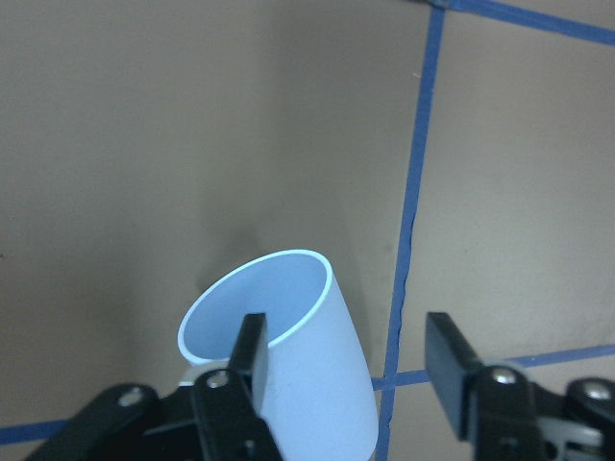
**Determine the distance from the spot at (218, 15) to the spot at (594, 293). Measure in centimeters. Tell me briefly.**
I get 33.1 cm.

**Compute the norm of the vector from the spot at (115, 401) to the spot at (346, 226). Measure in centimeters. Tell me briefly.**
roughly 17.9 cm

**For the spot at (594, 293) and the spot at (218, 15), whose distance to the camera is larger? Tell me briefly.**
The spot at (594, 293) is the farther one.

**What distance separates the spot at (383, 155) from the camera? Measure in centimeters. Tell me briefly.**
Close to 26.3 cm.

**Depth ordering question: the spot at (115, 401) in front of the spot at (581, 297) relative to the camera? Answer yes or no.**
yes

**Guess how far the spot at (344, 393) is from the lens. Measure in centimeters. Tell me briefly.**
Roughly 18.6 cm.

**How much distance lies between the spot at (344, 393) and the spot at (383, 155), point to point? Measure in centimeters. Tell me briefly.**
I get 13.8 cm.

